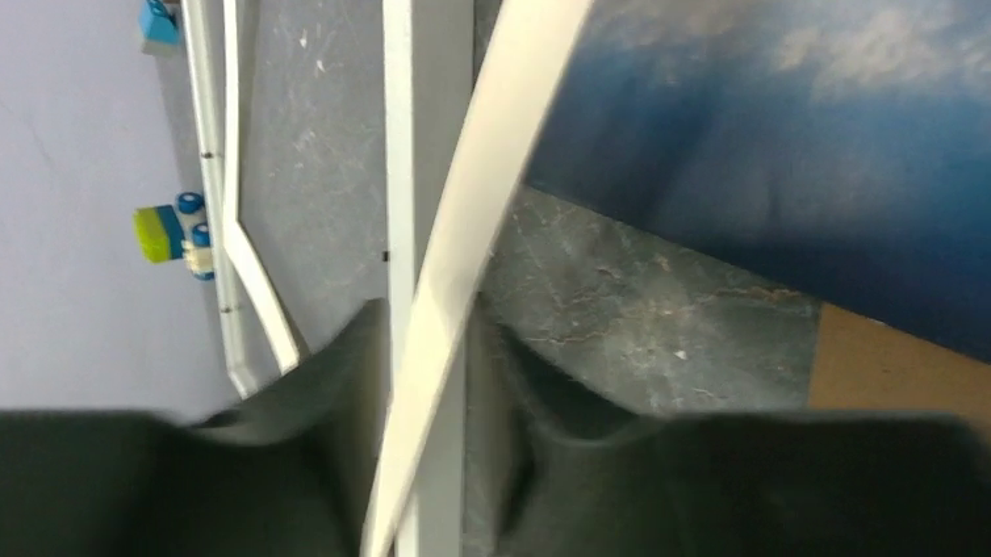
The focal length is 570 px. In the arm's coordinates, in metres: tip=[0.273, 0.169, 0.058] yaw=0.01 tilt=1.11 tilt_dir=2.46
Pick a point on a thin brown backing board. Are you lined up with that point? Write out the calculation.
Thin brown backing board: at (883, 369)
Where the gripper would land if it went straight down: (566, 275)
Gap right in the image ≈ 0.083 m
Gap up in the image ≈ 0.004 m
Image right, in the arm's axes = (cos(yaw), sin(yaw)) = (cos(0.01), sin(0.01)) = (1.000, 0.010)
Image up, in the arm's axes = (-sin(yaw), cos(yaw)) = (-0.010, 1.000)
Move = gap right * image right + gap up * image up = 0.083 * (1.000, 0.010) + 0.004 * (-0.010, 1.000) = (0.083, 0.005) m
Target = tip + move = (0.273, 0.169) + (0.083, 0.005) = (0.356, 0.174) m
Length of the move = sqrt(0.083^2 + 0.005^2) = 0.083 m
Lined up (within 0.02 m)? 0.083 >= 0.02, so no
